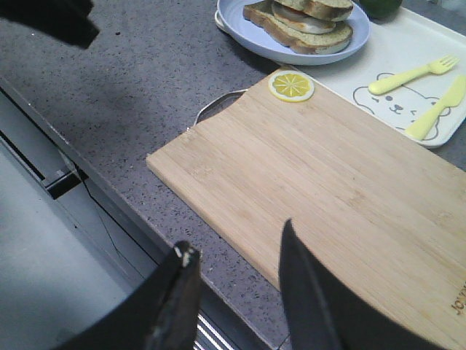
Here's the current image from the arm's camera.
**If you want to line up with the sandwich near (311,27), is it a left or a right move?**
It's right for the sandwich near (311,27).

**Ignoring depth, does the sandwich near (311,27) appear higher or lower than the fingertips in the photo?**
In the photo, the sandwich near (311,27) appears higher than the fingertips.

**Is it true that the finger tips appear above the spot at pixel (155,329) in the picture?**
Yes.

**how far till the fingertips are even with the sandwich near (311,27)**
The sandwich near (311,27): 43.0cm.

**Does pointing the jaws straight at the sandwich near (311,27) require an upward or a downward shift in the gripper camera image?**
Shift up.

